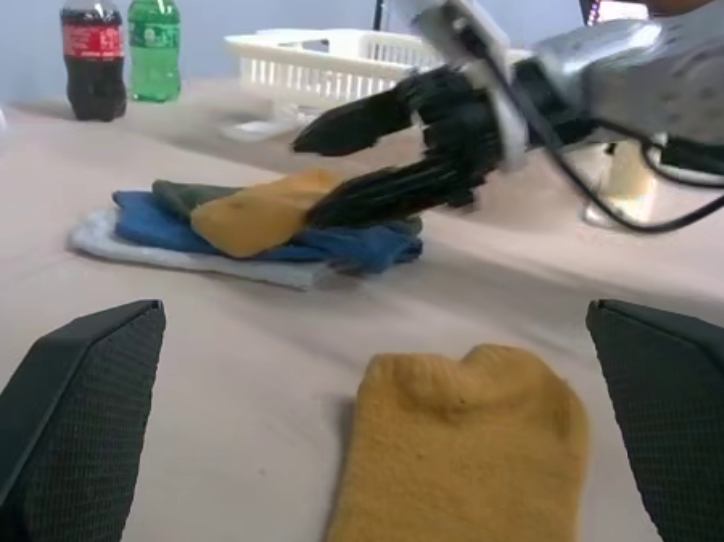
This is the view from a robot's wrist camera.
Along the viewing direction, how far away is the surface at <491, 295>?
378 millimeters.
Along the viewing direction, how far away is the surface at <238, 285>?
358 millimeters.
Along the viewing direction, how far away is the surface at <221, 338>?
305 millimeters.
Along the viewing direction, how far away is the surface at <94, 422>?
71 millimeters.
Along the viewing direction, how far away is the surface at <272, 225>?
368 millimeters.
